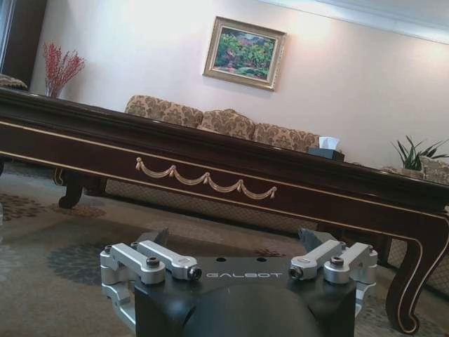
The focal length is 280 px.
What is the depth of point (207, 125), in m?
2.726
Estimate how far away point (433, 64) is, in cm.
311.9
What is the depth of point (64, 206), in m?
1.579
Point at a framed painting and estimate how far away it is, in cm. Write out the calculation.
Position in the image: (245, 50)
Edge pixels: (210, 45), (280, 61)
Apparent span = sqrt((280 - 210)**2 + (61 - 45)**2) = 72 px
Real span ~ 79.5 cm
Depth = focal length * real span / apparent span = 280 * 79.5 / 72 = 309.2 cm
